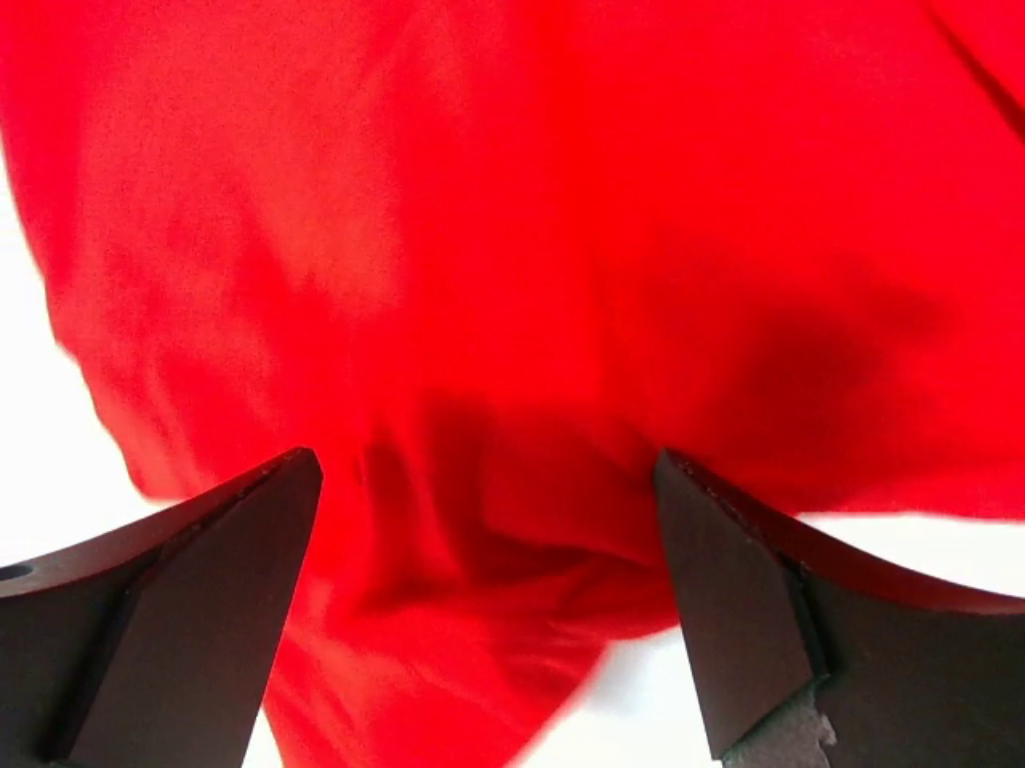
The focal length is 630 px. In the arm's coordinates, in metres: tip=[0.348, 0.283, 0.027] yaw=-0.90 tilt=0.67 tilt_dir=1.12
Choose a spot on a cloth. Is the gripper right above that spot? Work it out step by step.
Cloth: pixel (481, 320)
Going straight down, the gripper lands at: (495, 453)
Gap right in the image ≈ -0.003 m
Gap up in the image ≈ 0.033 m
Image right, in the arm's axes = (cos(yaw), sin(yaw)) = (cos(-0.90), sin(-0.90)) = (0.622, -0.783)
Image up, in the arm's axes = (-sin(yaw), cos(yaw)) = (0.783, 0.622)
Move = gap right × image right + gap up × image up = -0.003 × (0.622, -0.783) + 0.033 × (0.783, 0.622) = (0.024, 0.023) m
New position = tip + move = (0.348, 0.283) + (0.024, 0.023) = (0.372, 0.306) m
Length of the move = √(0.024² + 0.023²) = 0.033 m
Lined up (within 0.02 m)? 0.033 ≥ 0.02, so no
